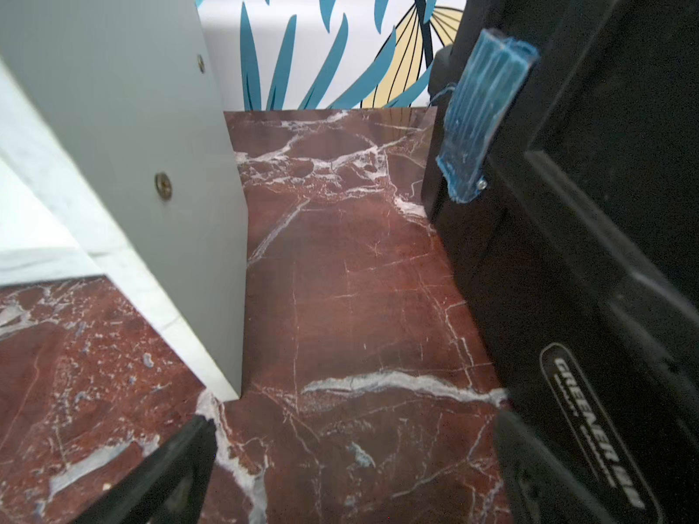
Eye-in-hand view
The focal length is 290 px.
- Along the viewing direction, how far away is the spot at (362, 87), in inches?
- 15.8 inches
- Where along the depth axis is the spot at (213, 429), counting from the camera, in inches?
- 3.8 inches
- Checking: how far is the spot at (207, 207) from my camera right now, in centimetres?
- 14.3 centimetres
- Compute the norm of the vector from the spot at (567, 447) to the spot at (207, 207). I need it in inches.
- 7.6 inches
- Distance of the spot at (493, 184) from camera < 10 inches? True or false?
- True
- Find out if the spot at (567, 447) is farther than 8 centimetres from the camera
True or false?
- True
